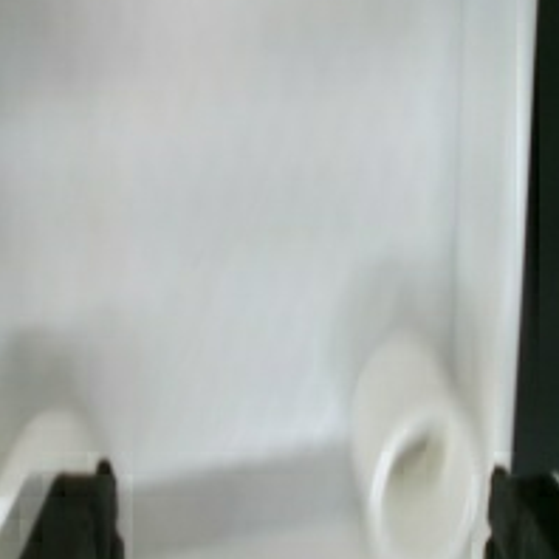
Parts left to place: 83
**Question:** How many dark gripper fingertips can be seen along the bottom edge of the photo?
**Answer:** two

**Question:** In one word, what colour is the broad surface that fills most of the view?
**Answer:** white

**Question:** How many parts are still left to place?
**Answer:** 83 parts

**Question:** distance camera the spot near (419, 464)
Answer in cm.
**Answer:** 16.3

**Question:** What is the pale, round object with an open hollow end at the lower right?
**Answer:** a white tube

